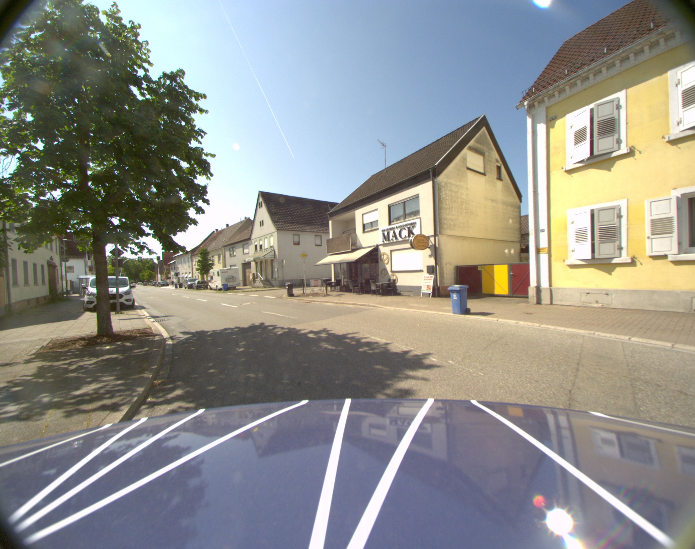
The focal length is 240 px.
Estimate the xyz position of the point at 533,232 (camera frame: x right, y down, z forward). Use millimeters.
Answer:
(6636, -1601, 8760)

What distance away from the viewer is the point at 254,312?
11.8 m

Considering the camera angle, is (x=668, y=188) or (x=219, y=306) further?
(x=219, y=306)

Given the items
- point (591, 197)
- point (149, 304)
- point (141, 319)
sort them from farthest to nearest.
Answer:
1. point (149, 304)
2. point (141, 319)
3. point (591, 197)

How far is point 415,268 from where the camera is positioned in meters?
13.5

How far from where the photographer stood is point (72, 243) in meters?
6.55

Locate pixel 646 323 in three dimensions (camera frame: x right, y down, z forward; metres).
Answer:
(7.57, 1.17, 6.20)

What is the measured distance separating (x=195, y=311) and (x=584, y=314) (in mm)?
16652

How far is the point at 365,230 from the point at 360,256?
7.93 ft

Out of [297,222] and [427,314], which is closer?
[427,314]

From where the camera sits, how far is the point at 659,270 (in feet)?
21.3

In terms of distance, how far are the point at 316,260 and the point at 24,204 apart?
25.5 metres

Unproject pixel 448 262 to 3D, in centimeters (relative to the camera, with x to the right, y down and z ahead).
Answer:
(509, -74, 1245)

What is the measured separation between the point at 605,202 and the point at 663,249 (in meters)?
1.83

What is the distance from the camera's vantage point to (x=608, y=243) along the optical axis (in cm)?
720

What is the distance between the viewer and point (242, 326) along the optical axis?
856cm

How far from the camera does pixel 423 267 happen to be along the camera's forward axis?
42.3 feet

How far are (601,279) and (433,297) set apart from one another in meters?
6.14

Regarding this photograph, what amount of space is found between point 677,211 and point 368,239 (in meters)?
12.5

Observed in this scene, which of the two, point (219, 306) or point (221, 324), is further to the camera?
point (219, 306)

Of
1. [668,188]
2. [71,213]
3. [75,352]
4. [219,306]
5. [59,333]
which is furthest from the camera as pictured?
[219,306]

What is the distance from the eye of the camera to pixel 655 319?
21.3ft

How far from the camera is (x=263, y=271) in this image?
32599mm
